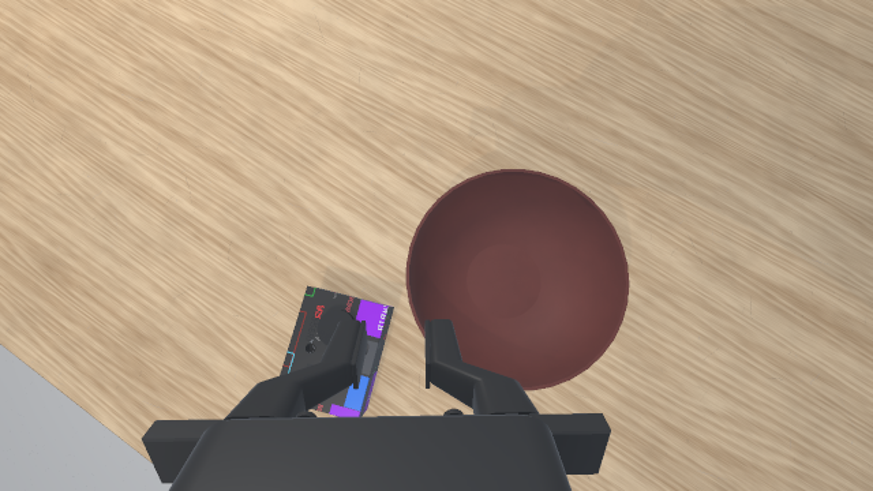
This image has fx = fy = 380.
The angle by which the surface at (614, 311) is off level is 80°.
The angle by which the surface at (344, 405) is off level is 0°.
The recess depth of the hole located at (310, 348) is 1.1 cm.
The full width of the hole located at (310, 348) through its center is 1.0 cm.
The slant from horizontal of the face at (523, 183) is 75°.
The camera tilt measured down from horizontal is 80°.
